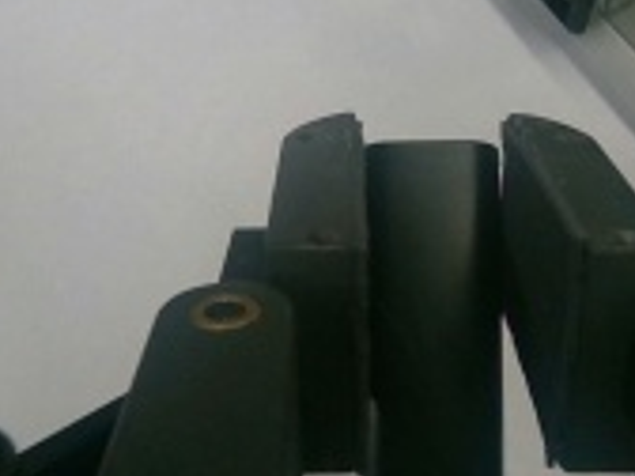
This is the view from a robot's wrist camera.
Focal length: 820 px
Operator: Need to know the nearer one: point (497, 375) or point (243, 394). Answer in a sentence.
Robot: Of point (497, 375) and point (243, 394), nearest the camera position is point (243, 394).
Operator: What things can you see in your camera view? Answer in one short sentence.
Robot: I can see dark gripper fingers, a smooth black object between them, and a pale surface behind.
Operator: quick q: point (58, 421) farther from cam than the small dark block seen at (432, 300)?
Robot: yes
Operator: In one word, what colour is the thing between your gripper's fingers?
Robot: Black
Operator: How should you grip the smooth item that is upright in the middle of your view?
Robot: Gently but firmly, by its sides
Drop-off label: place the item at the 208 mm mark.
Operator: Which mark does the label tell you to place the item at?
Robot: The 208 mm mark
